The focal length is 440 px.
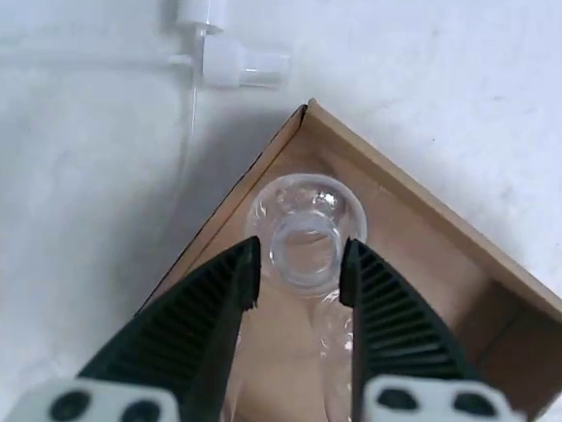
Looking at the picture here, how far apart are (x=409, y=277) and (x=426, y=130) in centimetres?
7.7

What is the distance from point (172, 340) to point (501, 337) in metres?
0.19

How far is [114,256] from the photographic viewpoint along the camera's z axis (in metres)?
0.23

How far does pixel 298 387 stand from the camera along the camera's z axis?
0.23 m

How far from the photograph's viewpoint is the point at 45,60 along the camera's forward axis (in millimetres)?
227

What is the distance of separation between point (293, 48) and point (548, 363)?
19.1 centimetres

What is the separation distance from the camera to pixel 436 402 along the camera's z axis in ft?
0.24

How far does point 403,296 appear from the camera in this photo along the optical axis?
10.9 cm

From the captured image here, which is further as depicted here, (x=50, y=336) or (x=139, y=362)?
(x=50, y=336)

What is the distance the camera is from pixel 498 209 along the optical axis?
225mm

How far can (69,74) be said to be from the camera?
227 millimetres

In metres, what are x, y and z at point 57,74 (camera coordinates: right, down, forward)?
(-0.115, -0.070, 0.227)

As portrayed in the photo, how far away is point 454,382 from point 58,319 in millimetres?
216

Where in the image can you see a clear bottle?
(306, 229)

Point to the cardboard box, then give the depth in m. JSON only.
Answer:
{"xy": [425, 207], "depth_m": 0.187}

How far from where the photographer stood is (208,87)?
0.23m

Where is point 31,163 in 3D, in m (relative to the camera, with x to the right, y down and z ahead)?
(-0.129, -0.025, 0.230)

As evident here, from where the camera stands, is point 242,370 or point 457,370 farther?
point 242,370
